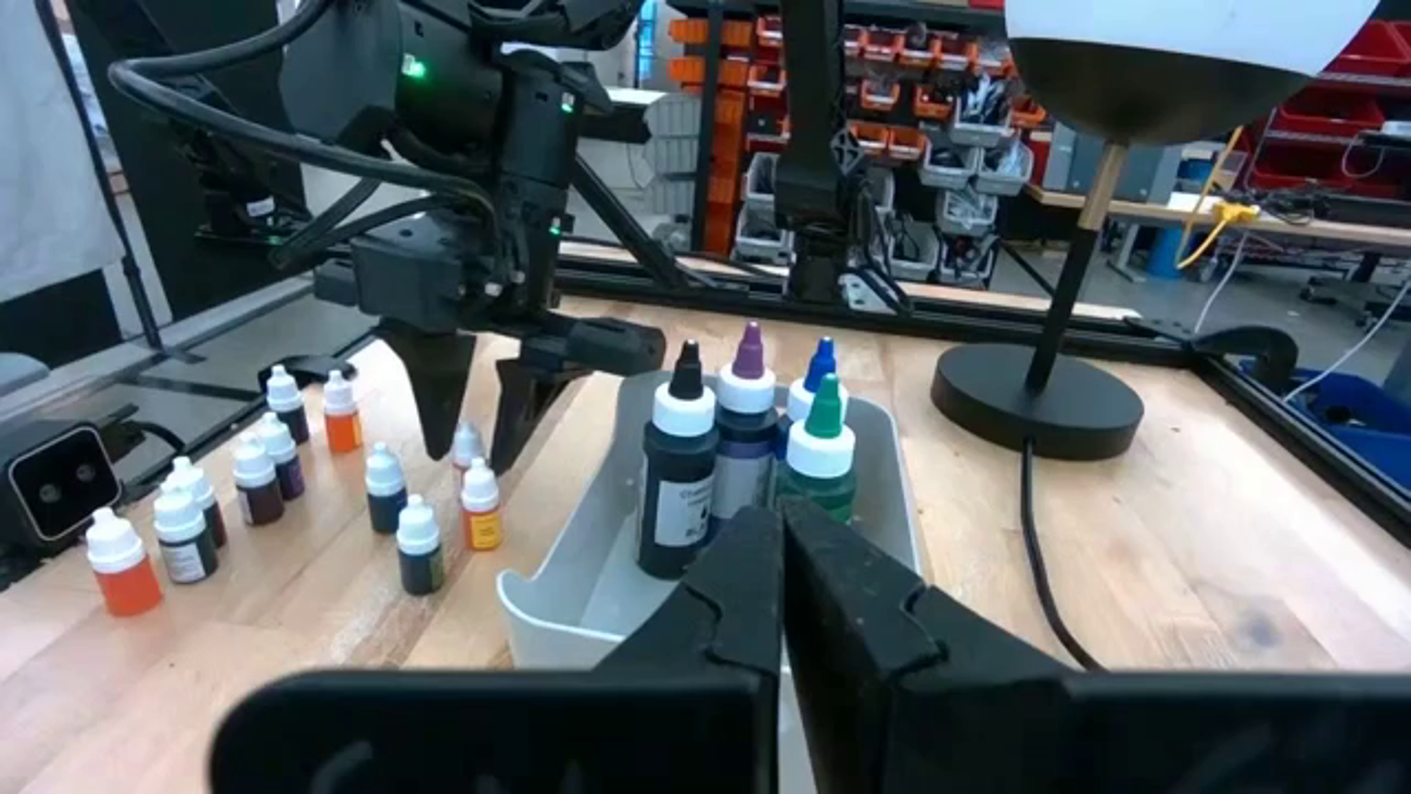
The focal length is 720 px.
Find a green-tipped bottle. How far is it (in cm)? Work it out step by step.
Position in the image: (816, 477)
Opposite edges: (788, 448), (854, 448)
Apparent size = 854 - 788 = 66 px
Real size ≈ 2.7 cm
Distance = focal length * real size / apparent size = 720 * 2.7 / 66 = 29.5 cm
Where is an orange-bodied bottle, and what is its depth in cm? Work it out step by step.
Position in the image: (120, 561)
Opposite edges: (101, 509), (139, 612)
Apparent size = sqrt((139 - 101)^2 + (612 - 509)^2) = 110 px
Real size ≈ 4.8 cm
Distance = focal length * real size / apparent size = 720 * 4.8 / 110 = 31.4 cm
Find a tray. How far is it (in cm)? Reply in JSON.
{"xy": [589, 596], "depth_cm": 33.1}
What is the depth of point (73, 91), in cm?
197.9
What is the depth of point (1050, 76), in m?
0.440
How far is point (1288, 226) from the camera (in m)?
2.011
